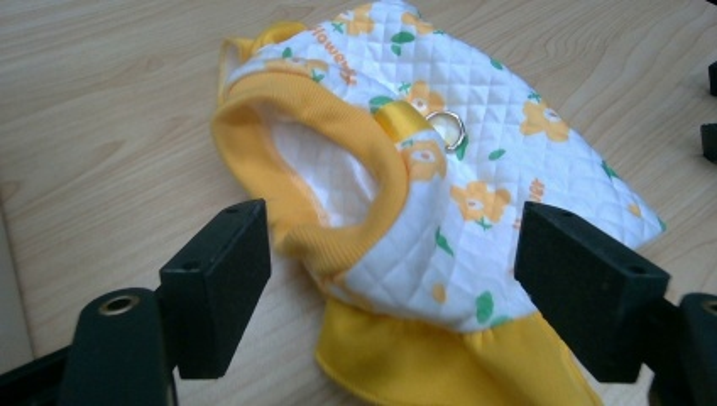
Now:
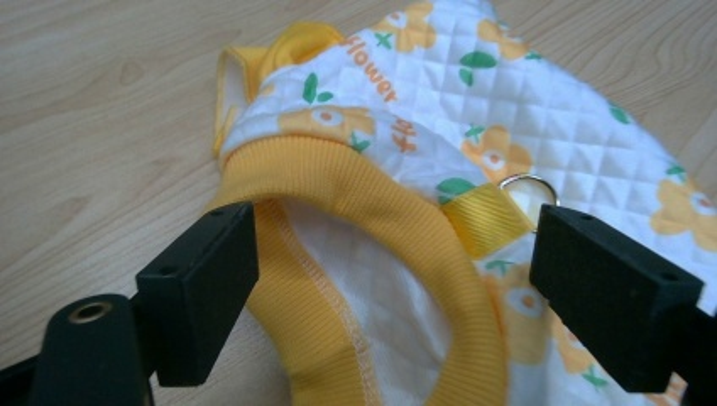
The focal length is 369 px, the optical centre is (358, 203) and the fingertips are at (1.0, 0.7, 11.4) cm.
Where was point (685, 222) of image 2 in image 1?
[541, 126]
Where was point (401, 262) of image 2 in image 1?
[346, 150]
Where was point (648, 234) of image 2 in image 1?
[519, 136]
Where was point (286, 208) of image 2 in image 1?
[271, 132]
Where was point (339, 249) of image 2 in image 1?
[308, 158]
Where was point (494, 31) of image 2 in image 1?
[413, 18]
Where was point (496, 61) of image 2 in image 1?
[414, 37]
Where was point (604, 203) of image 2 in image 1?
[491, 121]
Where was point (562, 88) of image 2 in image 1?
[458, 50]
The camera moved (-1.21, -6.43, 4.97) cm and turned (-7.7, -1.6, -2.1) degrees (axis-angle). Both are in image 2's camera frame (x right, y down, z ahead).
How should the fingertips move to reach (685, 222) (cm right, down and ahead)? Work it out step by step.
Same point in image 1: (541, 126)
Lens distortion: small
Without the rotation = (541, 126) rotated by (7.7, 1.6, 2.1) degrees = (565, 78)
Shift in y = 78 - 222 = -144 px
Pixels from centre = 78 - 203 = -125 px
Depth = (focal length * move down - pixels from centre * move ahead) / shift = (369 * (-6.43) - (-125) * 4.97) / (-144) = (-2372.67 - (-621.25)) / (-144) = -1751.42 / (-144) = 12.2 cm
Right of the camera = (x - centre x) * depth / focal length = (685 - 358) * 12.2 / 369 = 10.8 cm
Down from the camera = (y - centre y) * depth / focal length = (222 - 203) * 12.2 / 369 = 0.6 cm
From the fingertips = (right, down, depth) - fingertips = (10.8, 0.6, 12.2) - (1.0, 0.7, 11.4) = (9.8, -0.1, 0.8) cm
Would the fingertips close on that exact spot? no
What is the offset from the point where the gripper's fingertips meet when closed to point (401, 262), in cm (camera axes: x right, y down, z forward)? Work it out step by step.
Same point in image 1: (346, 150)
Lens distortion: small
Without the rotation = (346, 150) rotated by (7.7, 1.6, 2.1) degrees = (359, 98)
Shift in y = 98 - 262 = -164 px
Pixels from centre = 98 - 203 = -105 px
Depth = (focal length * move down - pixels from centre * move ahead) / shift = (369 * (-6.43) - (-105) * 4.97) / (-164) = (-2372.67 - (-521.85)) / (-164) = -1850.82 / (-164) = 11.3 cm
Right of the camera = (x - centre x) * depth / focal length = (401 - 358) * 11.3 / 369 = 1.3 cm
Down from the camera = (y - centre y) * depth / focal length = (262 - 203) * 11.3 / 369 = 1.8 cm
From the fingertips = (right, down, depth) - fingertips = (1.3, 1.8, 11.3) - (1.0, 0.7, 11.4) = (0.3, 1.1, -0.1) cm
Would the fingertips close on that exact spot? maybe
